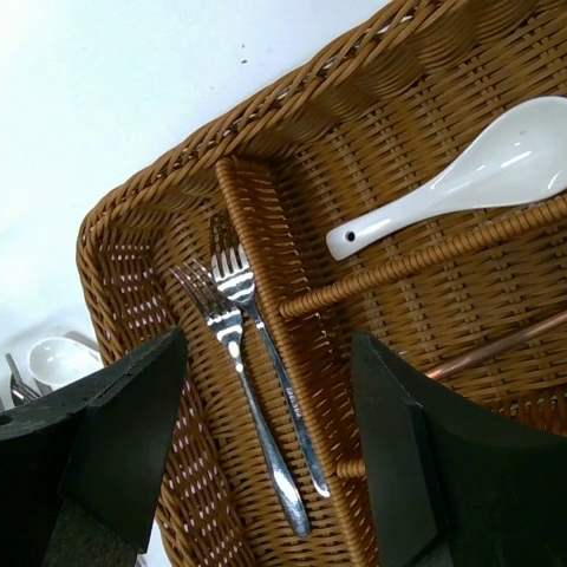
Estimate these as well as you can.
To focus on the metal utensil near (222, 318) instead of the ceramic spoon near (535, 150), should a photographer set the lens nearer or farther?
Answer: farther
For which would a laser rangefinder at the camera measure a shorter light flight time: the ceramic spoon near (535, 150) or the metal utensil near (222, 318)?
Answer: the ceramic spoon
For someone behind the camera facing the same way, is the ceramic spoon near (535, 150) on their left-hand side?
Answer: no
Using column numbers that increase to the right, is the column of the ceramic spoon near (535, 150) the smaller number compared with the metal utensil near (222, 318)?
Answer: no
